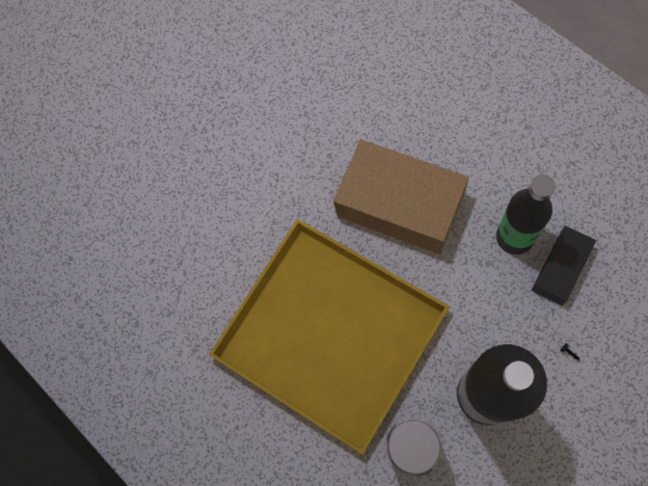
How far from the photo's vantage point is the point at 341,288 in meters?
1.125

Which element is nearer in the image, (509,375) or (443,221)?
(509,375)

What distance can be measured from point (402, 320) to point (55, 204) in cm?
62.4

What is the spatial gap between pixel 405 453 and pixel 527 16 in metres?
0.768

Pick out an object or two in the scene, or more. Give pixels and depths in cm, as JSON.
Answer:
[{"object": "bottle", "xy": [502, 386], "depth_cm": 78.9}, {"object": "box", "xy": [563, 265], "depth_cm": 106.9}]

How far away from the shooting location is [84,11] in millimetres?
1324

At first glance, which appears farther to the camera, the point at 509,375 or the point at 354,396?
the point at 354,396

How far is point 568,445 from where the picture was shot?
3.380ft

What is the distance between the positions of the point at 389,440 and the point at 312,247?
34.7 cm

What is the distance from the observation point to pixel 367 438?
105.9 centimetres

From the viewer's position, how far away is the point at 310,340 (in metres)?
1.108

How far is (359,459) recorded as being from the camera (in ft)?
3.462

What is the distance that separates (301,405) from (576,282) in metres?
0.453

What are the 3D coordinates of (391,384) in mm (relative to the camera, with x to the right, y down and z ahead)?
(103, 214, 1077)

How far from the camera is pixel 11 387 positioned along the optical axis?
1.104 meters

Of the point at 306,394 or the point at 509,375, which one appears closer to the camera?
the point at 509,375

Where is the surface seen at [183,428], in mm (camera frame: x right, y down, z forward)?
(-216, 286, 1095)

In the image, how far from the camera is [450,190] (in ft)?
3.521
